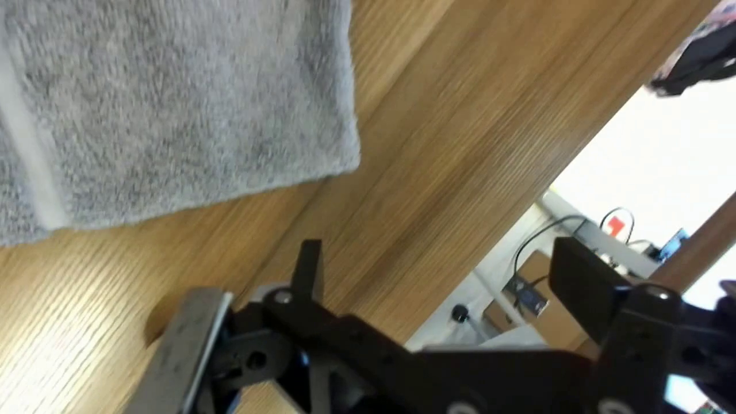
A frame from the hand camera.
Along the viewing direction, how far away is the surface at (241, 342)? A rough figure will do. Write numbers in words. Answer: ten centimetres
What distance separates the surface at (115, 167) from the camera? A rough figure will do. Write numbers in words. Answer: eighteen centimetres
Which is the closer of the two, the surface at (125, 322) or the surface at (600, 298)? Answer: the surface at (600, 298)
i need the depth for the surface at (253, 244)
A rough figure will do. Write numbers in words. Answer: twenty-four centimetres
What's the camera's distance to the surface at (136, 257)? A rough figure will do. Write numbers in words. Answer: twenty-two centimetres
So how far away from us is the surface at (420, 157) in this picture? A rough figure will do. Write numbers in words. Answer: twenty-five centimetres
